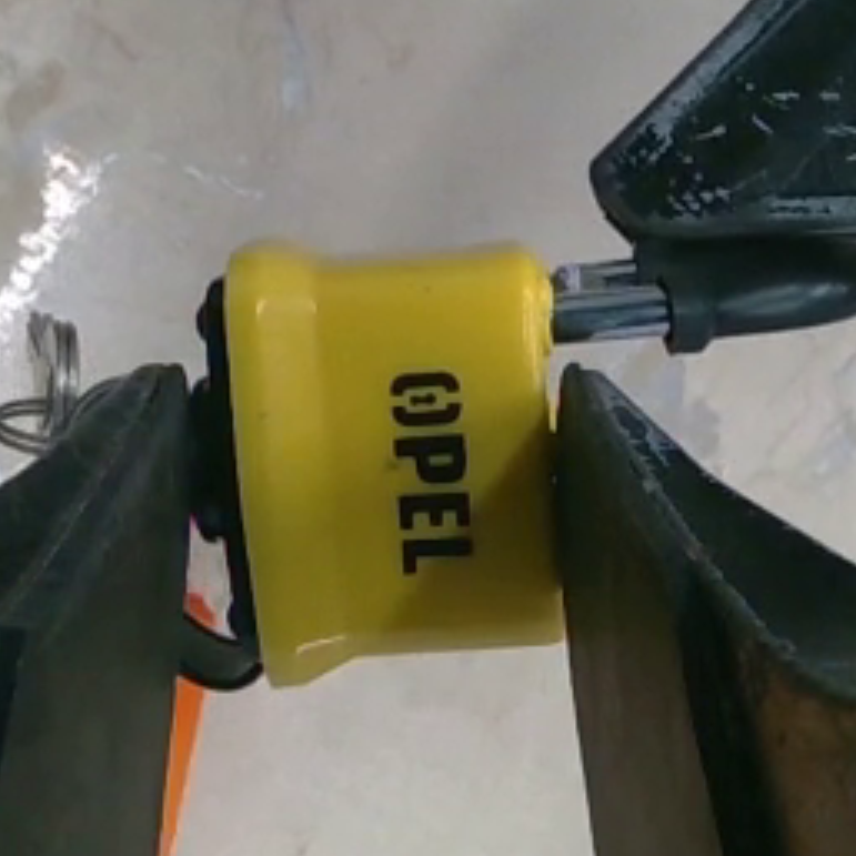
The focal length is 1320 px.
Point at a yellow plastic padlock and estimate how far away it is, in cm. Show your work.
Position in the image: (388, 378)
Endpoints: (386, 260), (398, 650)
Size in the image = √((398 - 386)² + (650 - 260)²) = 390 px
Real size ≈ 4.3 cm
Distance from the camera = focal length × real size / size in the image = 1320 × 4.3 / 390 = 14.6 cm
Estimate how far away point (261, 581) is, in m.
0.141
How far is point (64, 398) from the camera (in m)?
0.325
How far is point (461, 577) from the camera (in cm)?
14.1
